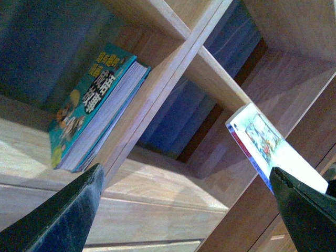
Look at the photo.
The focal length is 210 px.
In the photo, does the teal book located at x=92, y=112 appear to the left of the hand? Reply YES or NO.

YES.

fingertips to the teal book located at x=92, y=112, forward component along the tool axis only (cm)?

25.4

